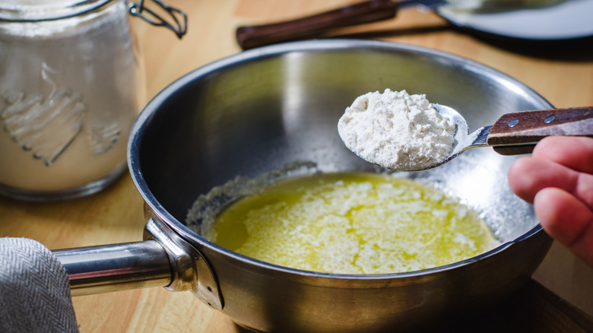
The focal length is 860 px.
The scene depth at the pan handle at (x=142, y=265) is 34 centimeters.
Between the heap of flour and the yellow melted butter at (x=350, y=225), the bigger item is the yellow melted butter.
